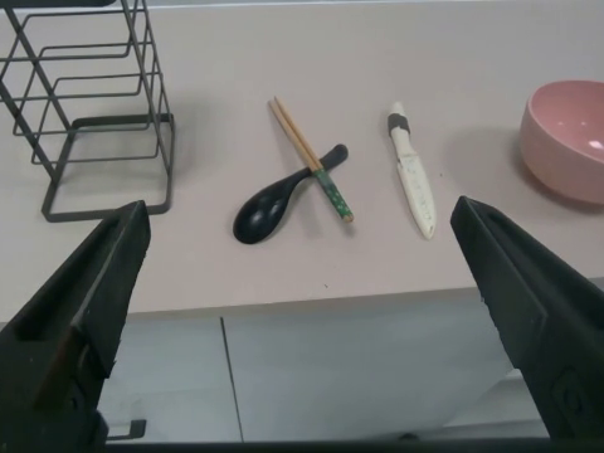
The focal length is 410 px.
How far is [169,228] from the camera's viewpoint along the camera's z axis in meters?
0.370

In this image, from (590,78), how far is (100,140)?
0.667 metres

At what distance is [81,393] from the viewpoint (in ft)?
0.253

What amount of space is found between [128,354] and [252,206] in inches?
7.94

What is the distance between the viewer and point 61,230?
1.189 feet

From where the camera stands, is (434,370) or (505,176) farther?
(434,370)

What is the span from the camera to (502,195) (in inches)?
16.99

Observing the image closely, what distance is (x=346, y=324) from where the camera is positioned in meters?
0.410

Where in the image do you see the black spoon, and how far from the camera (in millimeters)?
(277, 206), 363 millimeters

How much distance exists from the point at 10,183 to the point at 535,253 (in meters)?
0.464

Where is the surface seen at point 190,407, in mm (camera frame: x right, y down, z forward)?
(-163, 263, 583)

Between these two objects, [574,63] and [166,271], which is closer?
[166,271]

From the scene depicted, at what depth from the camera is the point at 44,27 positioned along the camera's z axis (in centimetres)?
61.7

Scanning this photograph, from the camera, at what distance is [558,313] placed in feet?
0.281

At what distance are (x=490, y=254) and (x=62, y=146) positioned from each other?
0.458m

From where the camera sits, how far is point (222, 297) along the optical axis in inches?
12.94

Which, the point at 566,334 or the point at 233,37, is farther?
the point at 233,37

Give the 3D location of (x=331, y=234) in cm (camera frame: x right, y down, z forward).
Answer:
(2.5, 0.8, 37.9)
